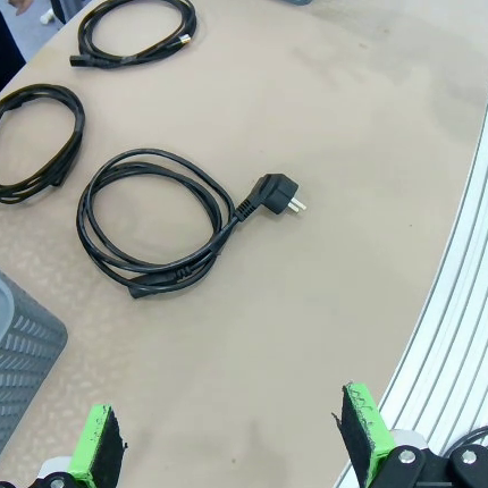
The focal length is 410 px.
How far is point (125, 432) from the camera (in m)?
0.36
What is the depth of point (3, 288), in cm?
26.5
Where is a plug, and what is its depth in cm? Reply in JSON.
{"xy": [274, 191], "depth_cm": 38.9}
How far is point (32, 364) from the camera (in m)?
0.33
